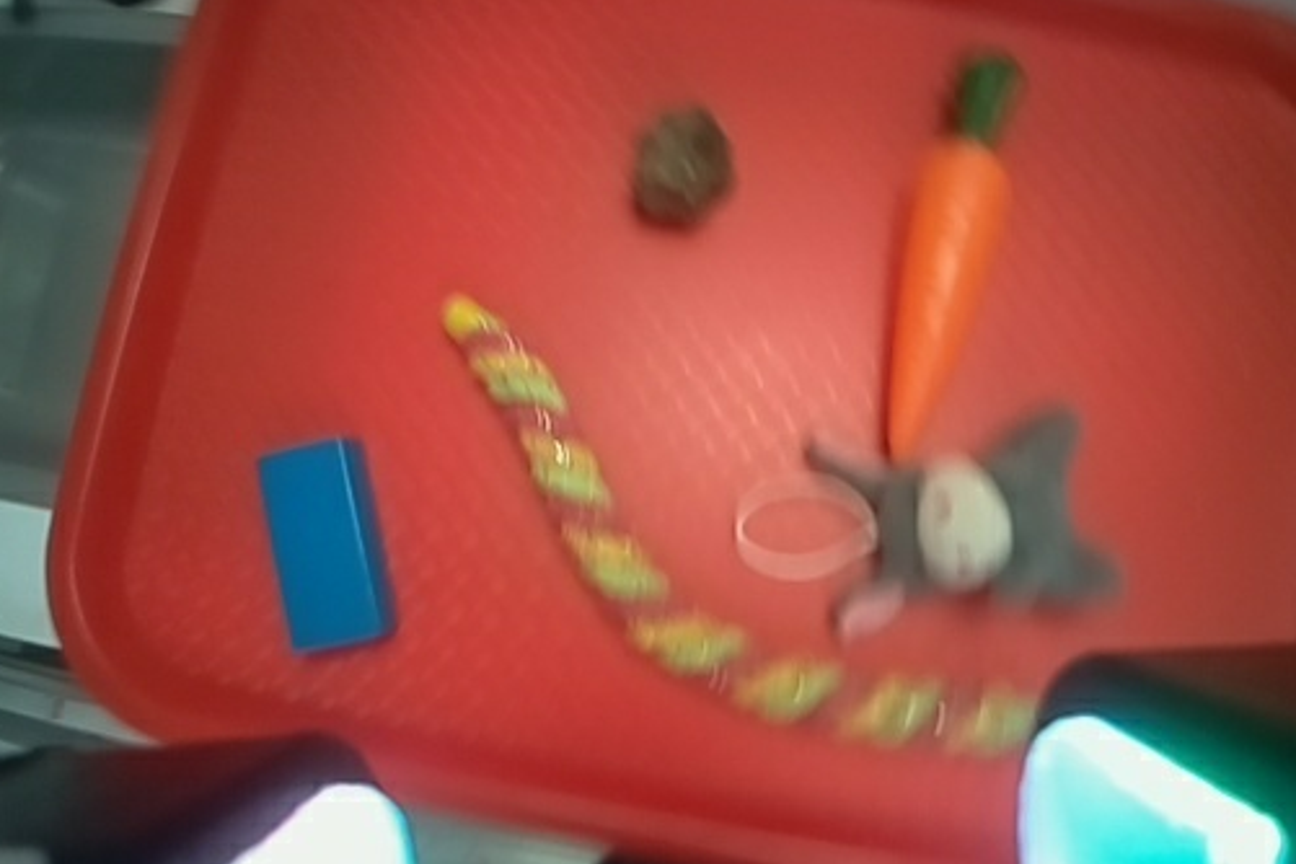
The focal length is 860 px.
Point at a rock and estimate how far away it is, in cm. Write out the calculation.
Location: (681, 164)
Edge pixels: (682, 109), (682, 226)
Size in pixels = 226 - 109 = 117 px
Physical size: about 3.8 cm
Depth = focal length * physical size / size in pixels = 860 * 3.8 / 117 = 27.9 cm
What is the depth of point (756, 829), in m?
0.256
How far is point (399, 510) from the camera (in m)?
0.270
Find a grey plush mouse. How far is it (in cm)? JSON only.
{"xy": [971, 521], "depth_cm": 25.7}
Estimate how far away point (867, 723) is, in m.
0.261
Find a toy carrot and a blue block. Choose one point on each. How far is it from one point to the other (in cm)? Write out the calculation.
Toy carrot: at (942, 257), depth: about 26.7 cm
Blue block: at (324, 541), depth: about 25.9 cm
Gap in the image plane: about 21.1 cm
Depth gap = 26.7 - 25.9 = 0.8 cm
Distance = sqrt(gap in the image plane^2 + depth gap^2) = sqrt(21.1^2 + 0.8^2) = 21.1 cm
